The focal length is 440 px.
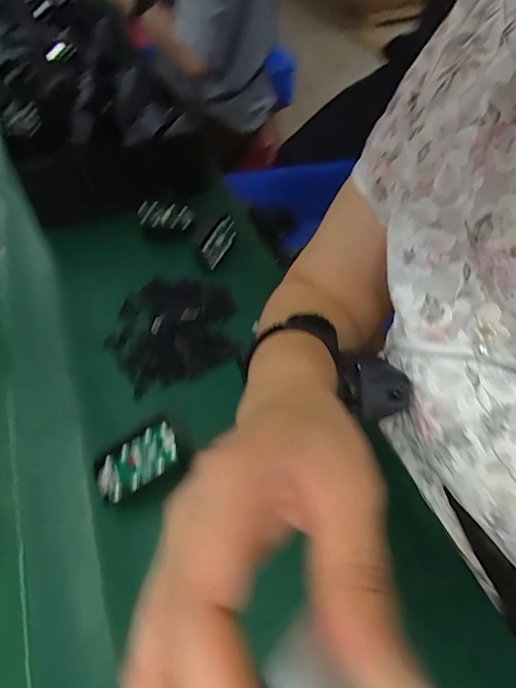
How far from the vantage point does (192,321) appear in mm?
451

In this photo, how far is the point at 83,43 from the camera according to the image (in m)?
0.75

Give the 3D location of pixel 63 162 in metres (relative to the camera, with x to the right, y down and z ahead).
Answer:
(-0.224, -0.209, 0.504)

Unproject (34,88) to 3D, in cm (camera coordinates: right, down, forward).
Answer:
(-33.8, -38.5, 65.9)

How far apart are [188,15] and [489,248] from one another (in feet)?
2.50

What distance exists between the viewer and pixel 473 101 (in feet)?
0.65

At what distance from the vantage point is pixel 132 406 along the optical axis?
0.40 m

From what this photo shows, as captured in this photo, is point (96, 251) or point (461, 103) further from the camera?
point (96, 251)

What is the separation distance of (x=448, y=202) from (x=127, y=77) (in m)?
0.52

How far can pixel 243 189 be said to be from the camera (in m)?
0.88

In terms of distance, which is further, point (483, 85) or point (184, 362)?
point (184, 362)

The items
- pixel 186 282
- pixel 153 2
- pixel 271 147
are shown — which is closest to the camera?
pixel 186 282

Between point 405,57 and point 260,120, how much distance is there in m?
0.33

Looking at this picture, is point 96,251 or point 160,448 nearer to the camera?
point 160,448

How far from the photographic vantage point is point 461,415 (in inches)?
9.17

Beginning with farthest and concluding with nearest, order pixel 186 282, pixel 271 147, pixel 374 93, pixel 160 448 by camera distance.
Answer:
pixel 271 147 > pixel 374 93 > pixel 186 282 > pixel 160 448

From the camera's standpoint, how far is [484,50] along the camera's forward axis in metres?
0.20

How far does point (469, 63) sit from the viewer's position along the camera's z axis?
0.652 feet

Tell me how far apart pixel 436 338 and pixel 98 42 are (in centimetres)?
83.6

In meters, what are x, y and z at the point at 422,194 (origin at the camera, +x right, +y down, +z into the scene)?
(0.086, -0.078, 0.229)

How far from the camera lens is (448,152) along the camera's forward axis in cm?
21.2

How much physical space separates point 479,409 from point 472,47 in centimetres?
17.3

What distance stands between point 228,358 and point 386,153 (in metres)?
0.24
